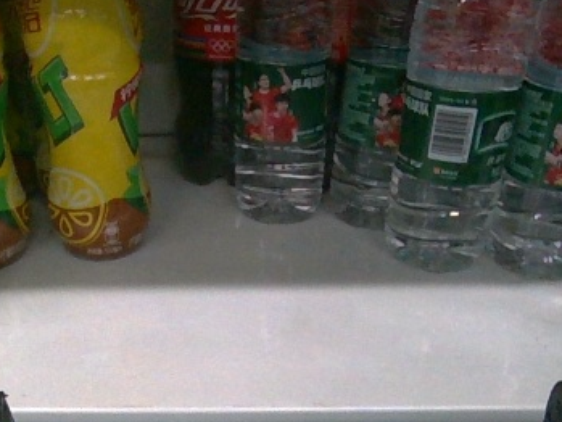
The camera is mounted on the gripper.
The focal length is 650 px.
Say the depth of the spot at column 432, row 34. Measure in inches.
In this image, the depth of the spot at column 432, row 34 is roughly 14.4 inches.

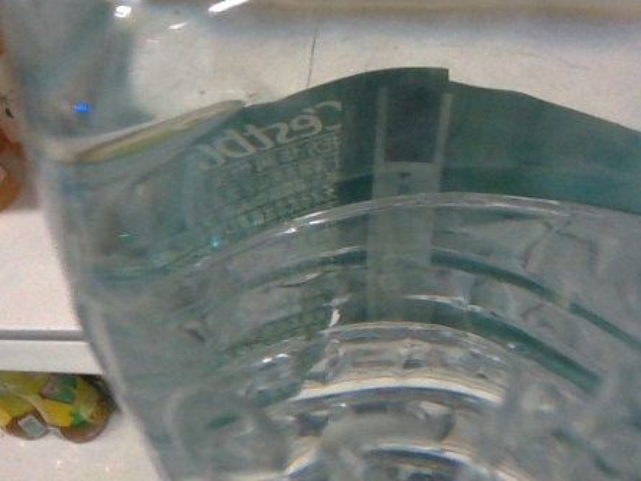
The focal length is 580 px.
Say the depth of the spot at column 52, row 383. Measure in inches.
In this image, the depth of the spot at column 52, row 383 is roughly 24.2 inches.

